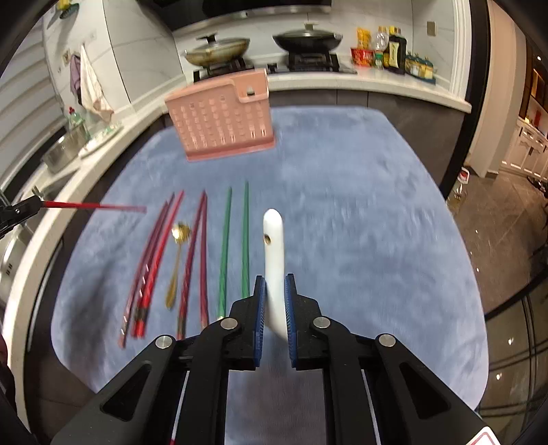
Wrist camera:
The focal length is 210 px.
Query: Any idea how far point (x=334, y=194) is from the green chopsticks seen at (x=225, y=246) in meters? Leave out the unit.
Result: 0.165
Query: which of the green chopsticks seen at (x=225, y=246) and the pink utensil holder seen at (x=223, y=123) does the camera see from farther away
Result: pink utensil holder
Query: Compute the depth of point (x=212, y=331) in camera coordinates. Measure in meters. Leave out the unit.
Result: 0.070
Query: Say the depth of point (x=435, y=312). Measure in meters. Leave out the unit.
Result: 0.169
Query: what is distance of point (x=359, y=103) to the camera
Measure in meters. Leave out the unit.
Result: 0.641
